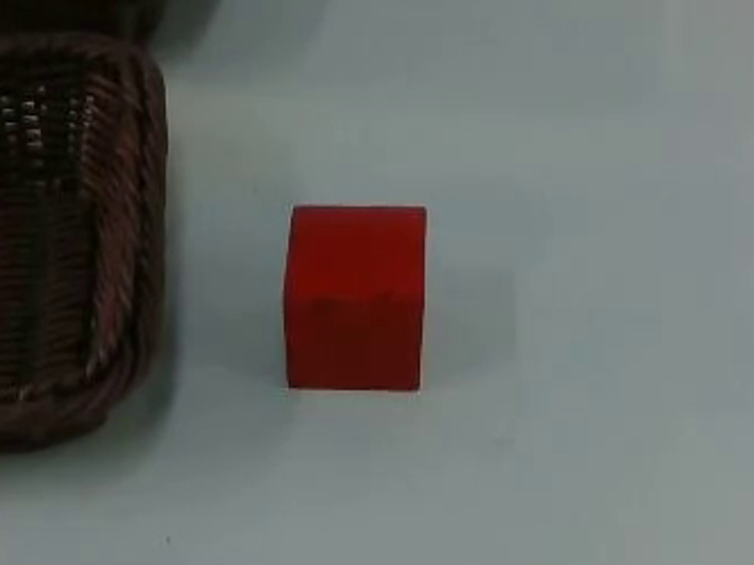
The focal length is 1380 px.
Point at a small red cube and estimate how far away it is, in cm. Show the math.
Location: (357, 257)
Edge pixels: (351, 390), (356, 210)
Span in the image = √((356 - 351)² + (390 - 210)²) = 180 px
Physical span ≈ 6.5 cm
Distance = focal length × physical span / span in the image = 1380 × 6.5 / 180 = 49.8 cm
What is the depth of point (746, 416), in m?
0.497
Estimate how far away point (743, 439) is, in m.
0.490
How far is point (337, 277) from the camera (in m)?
0.474
